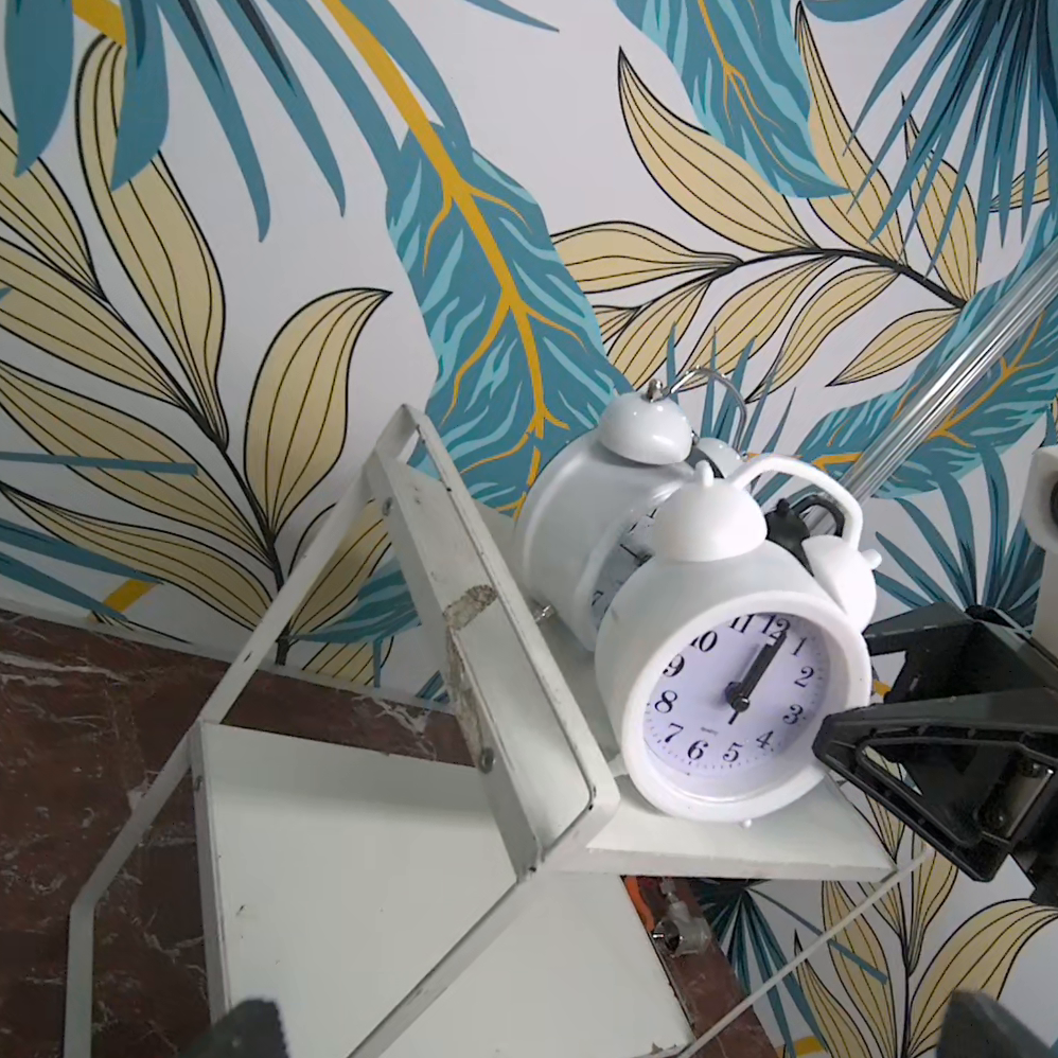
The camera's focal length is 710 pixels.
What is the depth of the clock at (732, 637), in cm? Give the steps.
Real size: about 9.2 cm
Opposite edges: (599, 629), (864, 645)
Apparent size = sqrt((864 - 599)^2 + (645 - 629)^2) = 265 px
Depth = focal length * real size / apparent size = 710 * 9.2 / 265 = 24.6 cm
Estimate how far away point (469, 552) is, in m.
0.301
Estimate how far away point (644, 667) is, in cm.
22.5
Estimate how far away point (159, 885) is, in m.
0.470
